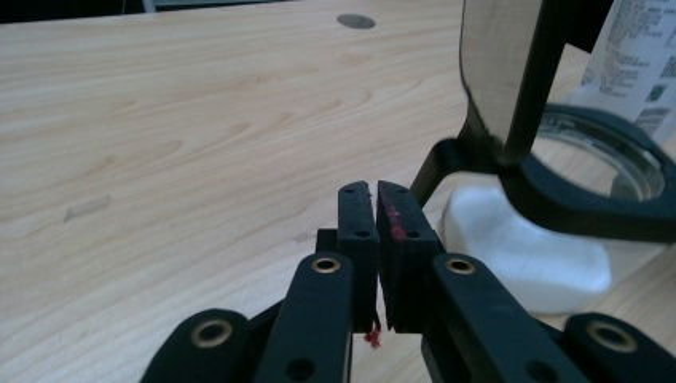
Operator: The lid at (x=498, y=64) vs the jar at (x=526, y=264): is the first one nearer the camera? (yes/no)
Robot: Yes.
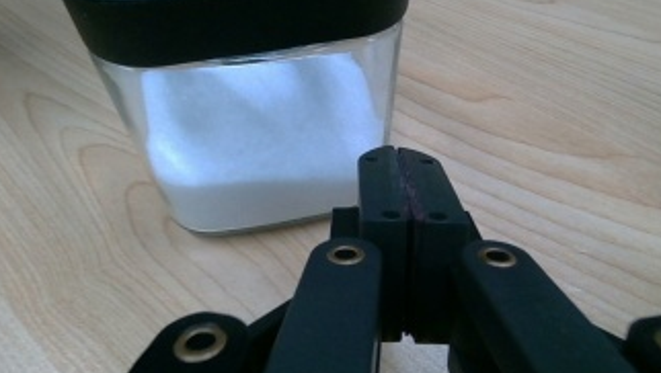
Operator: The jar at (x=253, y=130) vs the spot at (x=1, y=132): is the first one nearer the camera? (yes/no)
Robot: Yes.
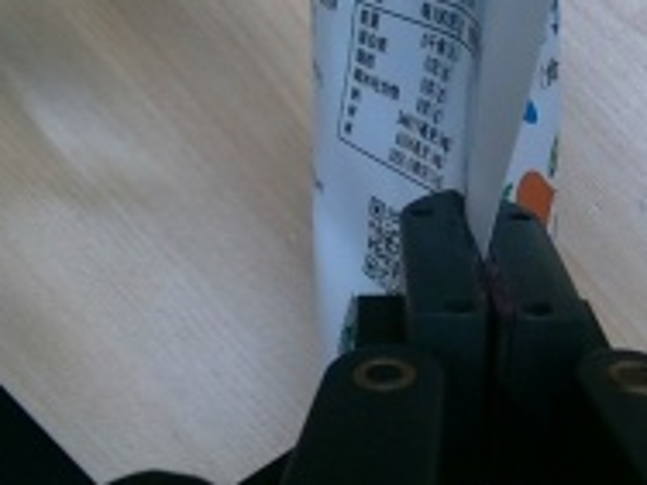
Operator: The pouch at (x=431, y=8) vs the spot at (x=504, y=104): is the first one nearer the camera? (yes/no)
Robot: No.
